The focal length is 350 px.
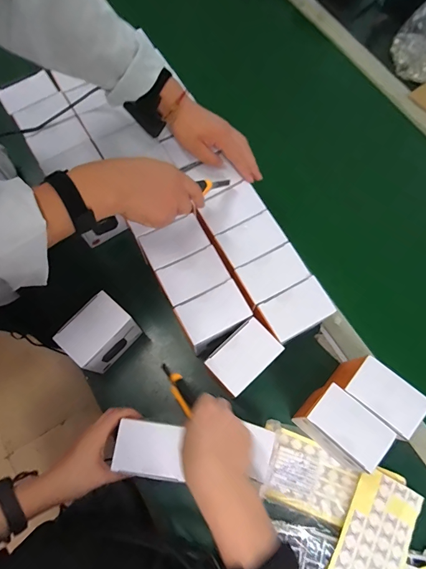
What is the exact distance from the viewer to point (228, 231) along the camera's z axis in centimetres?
55.8

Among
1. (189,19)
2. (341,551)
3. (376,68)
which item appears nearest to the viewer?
(341,551)

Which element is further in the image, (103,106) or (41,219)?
(103,106)

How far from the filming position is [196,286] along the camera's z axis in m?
0.524

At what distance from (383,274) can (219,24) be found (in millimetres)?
1267

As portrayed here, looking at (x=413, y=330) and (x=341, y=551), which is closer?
(x=341, y=551)

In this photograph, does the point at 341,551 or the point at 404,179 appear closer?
the point at 341,551

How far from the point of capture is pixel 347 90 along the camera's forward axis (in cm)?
101.0

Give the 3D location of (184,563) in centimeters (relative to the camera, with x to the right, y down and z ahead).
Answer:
(-3.3, 32.3, 40.1)

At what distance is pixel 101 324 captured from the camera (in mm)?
505

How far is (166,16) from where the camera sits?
143.3 cm

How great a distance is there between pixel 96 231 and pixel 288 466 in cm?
51.2

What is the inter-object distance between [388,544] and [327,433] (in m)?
0.209

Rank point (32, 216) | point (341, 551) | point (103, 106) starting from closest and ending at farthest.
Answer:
point (32, 216), point (341, 551), point (103, 106)

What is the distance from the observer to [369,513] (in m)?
0.516

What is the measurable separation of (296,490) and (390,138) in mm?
1009

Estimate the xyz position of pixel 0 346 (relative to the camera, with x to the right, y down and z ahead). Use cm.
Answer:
(-86.3, 25.1, 138.5)

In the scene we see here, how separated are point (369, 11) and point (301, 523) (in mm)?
1123

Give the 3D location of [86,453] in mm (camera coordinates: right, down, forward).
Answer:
(-161, 213, 435)

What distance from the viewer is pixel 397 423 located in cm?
46.5

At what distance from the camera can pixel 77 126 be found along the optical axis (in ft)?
2.072

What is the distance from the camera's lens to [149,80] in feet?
1.702

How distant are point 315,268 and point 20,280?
108.4cm
